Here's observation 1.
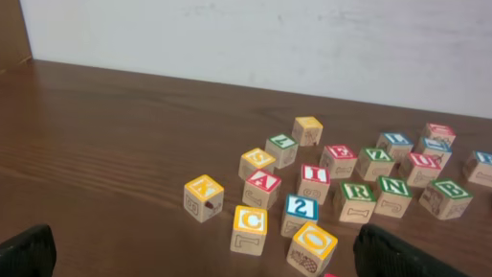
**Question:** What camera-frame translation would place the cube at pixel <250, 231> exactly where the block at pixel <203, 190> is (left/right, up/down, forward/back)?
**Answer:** left 4.0 cm, up 2.8 cm and forward 4.1 cm

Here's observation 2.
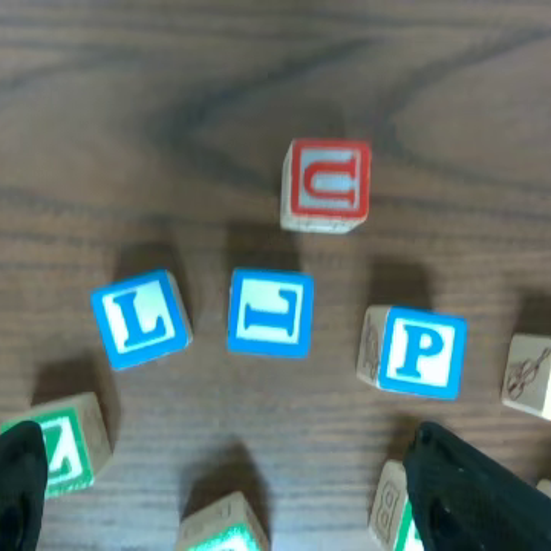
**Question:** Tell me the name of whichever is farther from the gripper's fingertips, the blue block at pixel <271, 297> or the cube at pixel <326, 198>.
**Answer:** the cube

